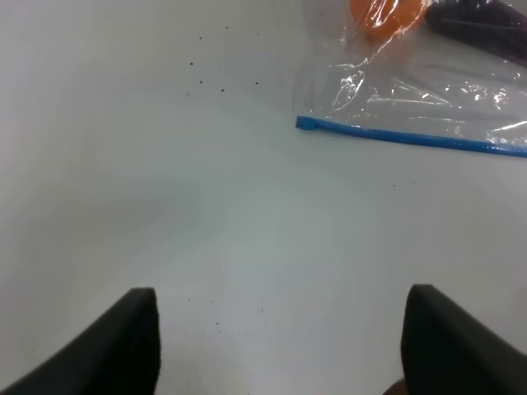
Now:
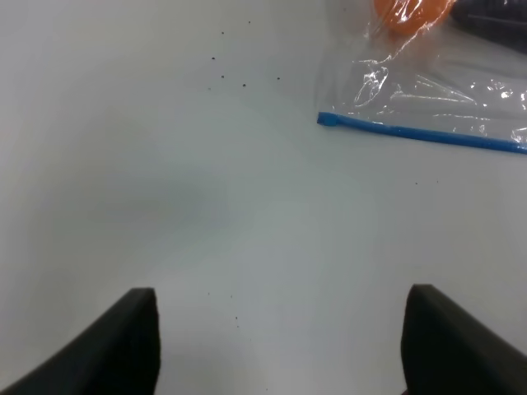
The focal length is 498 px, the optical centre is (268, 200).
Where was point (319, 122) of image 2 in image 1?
[297, 126]
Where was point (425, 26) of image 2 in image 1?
[400, 30]
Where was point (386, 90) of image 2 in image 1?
[363, 94]
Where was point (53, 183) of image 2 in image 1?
[32, 191]
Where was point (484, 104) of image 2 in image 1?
[459, 106]
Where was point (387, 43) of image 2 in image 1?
[363, 47]
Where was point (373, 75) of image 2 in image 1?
[350, 79]
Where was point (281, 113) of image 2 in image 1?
[260, 117]
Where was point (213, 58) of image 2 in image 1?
[193, 62]
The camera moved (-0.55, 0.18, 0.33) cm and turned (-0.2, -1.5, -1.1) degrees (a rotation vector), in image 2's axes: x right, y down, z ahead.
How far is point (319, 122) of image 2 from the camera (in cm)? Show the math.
Match in image 1: (297, 126)
Lens distortion: small
Without the rotation = (297, 126) rotated by (0.2, 1.5, 1.1) degrees = (312, 125)
Shift in x = 312 - 319 = -7 px, too small to triangulate
Depth by eye ≈ 45.4 cm
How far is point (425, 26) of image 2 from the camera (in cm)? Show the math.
Match in image 1: (400, 30)
Lens distortion: small
Without the rotation = (400, 30) rotated by (0.2, 1.5, 1.1) degrees = (418, 30)
Shift in x = 418 - 425 = -7 px, too small to triangulate
Depth by eye ≈ 49.4 cm
